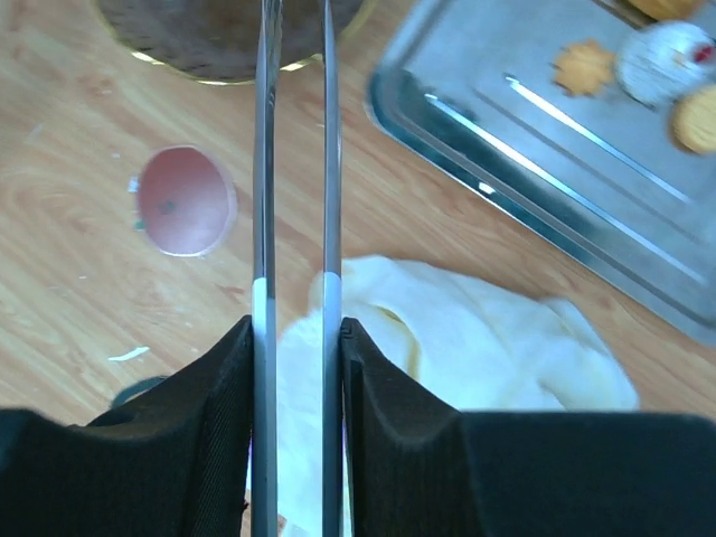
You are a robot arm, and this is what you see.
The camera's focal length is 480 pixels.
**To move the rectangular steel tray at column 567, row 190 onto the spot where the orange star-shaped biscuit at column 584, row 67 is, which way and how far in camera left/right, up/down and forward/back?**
Right 0.7 centimetres; up 9.1 centimetres; back 1.2 centimetres.

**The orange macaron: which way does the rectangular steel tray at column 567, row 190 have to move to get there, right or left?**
Right.

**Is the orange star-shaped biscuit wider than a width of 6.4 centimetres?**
No.

